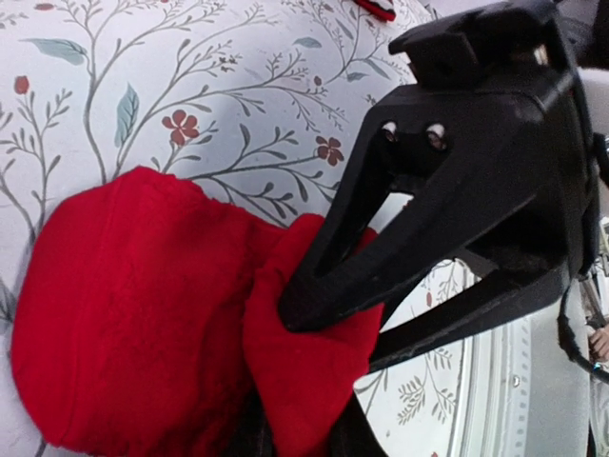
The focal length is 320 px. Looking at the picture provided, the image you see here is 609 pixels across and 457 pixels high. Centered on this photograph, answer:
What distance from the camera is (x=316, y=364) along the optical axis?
71mm

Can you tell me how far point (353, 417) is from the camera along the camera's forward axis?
0.216 feet

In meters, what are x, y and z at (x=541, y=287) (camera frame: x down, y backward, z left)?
(0.018, -0.075, -0.070)

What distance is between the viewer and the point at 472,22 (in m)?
0.063

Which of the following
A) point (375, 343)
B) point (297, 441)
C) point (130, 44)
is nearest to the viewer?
point (297, 441)

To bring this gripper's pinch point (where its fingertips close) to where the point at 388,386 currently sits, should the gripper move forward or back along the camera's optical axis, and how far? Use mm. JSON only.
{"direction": "forward", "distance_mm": 34}

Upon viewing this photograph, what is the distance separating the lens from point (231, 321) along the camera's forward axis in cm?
9.1

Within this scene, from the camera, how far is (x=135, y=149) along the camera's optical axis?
101 mm

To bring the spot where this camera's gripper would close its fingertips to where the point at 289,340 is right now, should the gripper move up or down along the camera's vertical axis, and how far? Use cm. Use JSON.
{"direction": "up", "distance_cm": 2.3}

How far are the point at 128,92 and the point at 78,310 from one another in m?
0.082

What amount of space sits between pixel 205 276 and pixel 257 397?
0.123ft

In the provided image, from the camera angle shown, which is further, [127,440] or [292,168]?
[292,168]

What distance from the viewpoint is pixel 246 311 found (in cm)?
8.6

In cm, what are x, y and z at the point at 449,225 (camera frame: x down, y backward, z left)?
(0.0, -6.4, -3.1)

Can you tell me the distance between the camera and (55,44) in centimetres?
9.1

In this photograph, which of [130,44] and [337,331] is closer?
[337,331]

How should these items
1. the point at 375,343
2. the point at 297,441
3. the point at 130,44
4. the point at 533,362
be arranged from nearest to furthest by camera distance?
the point at 297,441, the point at 375,343, the point at 130,44, the point at 533,362

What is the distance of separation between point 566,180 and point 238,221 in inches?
3.85

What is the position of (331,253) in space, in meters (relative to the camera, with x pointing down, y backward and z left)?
(0.008, -0.090, -0.008)

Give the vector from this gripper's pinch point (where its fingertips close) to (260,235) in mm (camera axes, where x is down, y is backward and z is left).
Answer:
(-48, -15, 14)

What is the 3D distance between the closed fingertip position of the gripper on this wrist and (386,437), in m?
0.060

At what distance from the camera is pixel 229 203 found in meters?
0.116

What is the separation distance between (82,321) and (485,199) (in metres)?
0.099

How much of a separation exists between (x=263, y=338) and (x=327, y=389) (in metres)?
0.021

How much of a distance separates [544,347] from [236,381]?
0.331 metres

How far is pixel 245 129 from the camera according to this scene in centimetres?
13.2

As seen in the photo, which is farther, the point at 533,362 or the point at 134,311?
the point at 533,362
